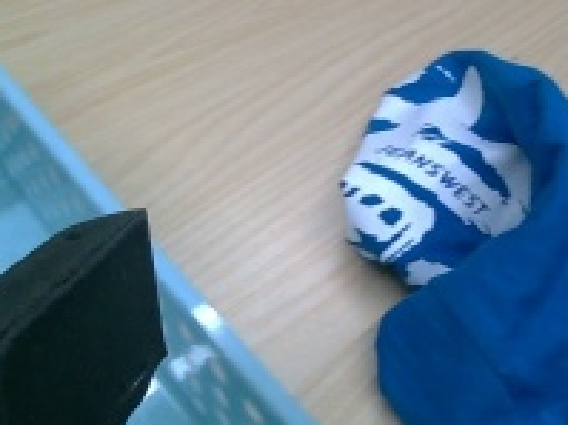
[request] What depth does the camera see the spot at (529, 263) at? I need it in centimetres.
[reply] about 20.0 cm
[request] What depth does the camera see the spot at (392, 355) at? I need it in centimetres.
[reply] about 22.6 cm
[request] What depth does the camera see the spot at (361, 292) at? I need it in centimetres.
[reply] about 26.5 cm
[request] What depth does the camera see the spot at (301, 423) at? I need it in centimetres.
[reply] about 14.5 cm
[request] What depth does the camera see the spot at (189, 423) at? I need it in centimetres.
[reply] about 23.1 cm
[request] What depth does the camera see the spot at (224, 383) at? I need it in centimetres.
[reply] about 17.3 cm
